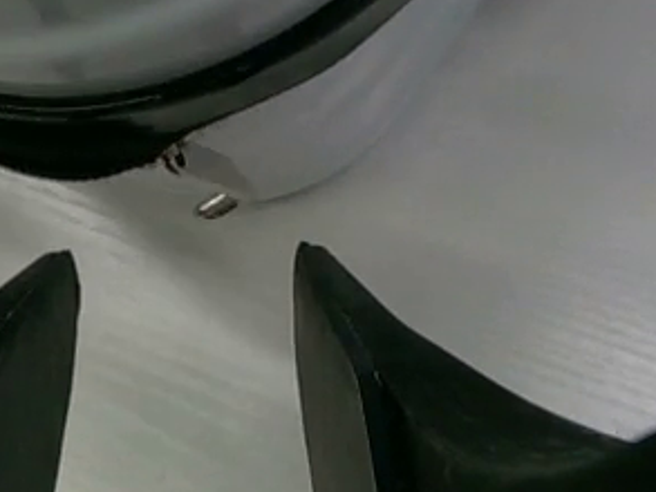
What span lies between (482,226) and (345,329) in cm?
14.6

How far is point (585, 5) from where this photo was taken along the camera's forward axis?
0.845 feet

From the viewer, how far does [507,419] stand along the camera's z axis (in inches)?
3.28

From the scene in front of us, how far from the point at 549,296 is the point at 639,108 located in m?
0.057

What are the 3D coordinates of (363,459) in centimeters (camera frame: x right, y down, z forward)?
(0.3, 1.7, 7.6)

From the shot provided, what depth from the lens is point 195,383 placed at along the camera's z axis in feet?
0.817

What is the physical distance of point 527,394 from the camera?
0.775ft

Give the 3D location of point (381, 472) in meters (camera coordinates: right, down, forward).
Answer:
(0.004, 0.017, 0.070)

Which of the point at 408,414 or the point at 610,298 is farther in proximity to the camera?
the point at 610,298

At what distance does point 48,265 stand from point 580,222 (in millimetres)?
155

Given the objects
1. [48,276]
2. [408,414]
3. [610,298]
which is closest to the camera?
[408,414]

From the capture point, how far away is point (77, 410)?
0.252 metres

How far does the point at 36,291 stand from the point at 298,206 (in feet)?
0.465

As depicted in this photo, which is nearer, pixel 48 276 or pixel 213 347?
pixel 48 276

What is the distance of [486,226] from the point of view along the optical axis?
24.7cm

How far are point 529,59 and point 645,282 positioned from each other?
0.225 ft

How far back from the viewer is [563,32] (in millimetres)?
257

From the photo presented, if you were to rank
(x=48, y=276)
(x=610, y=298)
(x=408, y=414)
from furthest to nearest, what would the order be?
(x=610, y=298) > (x=48, y=276) > (x=408, y=414)

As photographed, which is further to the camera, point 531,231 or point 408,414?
point 531,231

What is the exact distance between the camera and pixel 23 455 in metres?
0.100

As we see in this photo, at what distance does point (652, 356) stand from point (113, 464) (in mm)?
144

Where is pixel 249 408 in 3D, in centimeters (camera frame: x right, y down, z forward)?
(-2.1, 4.4, 24.6)

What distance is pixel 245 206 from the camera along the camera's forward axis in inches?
10.16
